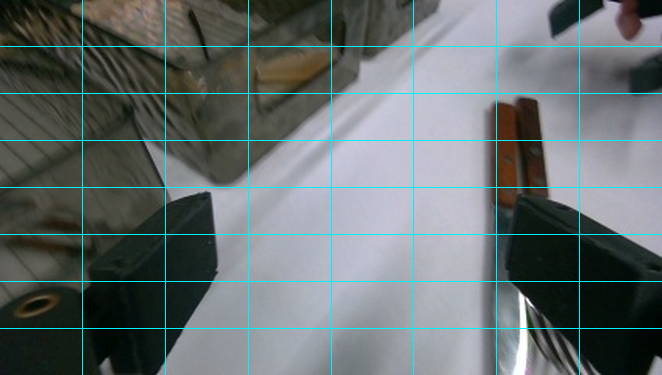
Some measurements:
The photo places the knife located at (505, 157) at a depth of 21.0 centimeters.
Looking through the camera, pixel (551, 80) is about 28.6 centimeters away.
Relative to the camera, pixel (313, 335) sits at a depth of 14.9 centimeters.
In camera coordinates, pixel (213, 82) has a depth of 14.8 centimeters.
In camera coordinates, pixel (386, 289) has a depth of 16.3 centimeters.
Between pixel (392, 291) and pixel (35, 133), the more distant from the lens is pixel (35, 133).
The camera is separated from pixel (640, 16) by 25.3 centimeters.
